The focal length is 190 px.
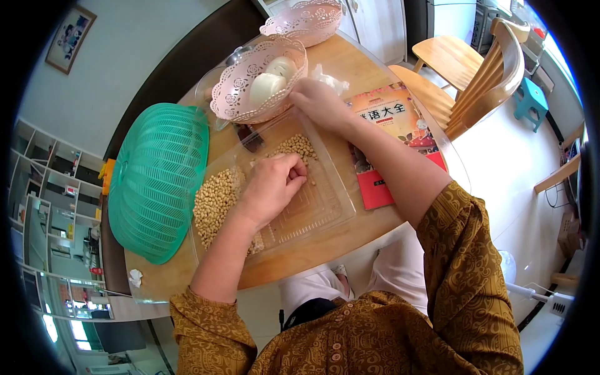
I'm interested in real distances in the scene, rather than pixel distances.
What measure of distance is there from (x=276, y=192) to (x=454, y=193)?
233 millimetres

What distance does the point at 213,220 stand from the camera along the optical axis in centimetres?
33.3

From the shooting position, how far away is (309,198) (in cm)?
32.2

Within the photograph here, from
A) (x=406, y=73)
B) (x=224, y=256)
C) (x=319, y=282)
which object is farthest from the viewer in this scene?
(x=406, y=73)

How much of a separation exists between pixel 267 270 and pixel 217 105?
0.375 meters

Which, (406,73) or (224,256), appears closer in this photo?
(224,256)

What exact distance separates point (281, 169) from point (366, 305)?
0.329 metres

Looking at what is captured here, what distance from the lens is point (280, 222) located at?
0.330 metres

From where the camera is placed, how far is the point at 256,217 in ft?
0.822

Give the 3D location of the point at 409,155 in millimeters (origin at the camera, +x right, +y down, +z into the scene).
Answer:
(137, -43, 210)

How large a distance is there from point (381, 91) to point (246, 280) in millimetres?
447

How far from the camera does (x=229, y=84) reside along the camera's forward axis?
1.388ft

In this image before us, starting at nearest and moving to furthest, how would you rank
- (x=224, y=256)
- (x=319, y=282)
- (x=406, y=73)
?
(x=224, y=256) < (x=319, y=282) < (x=406, y=73)

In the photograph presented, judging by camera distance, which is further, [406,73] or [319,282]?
[406,73]

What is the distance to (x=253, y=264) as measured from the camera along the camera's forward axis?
0.333 meters

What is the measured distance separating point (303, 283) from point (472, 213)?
50.1 cm

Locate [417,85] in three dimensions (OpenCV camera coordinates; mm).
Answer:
(493, -437, 608)

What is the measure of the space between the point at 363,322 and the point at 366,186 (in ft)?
0.725

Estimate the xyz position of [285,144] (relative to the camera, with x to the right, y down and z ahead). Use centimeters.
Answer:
(-2.9, -8.6, 36.0)

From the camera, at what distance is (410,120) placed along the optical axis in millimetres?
271

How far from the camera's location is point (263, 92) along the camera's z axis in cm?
34.0

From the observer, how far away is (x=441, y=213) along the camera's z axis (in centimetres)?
17.9

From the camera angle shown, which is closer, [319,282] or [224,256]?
[224,256]
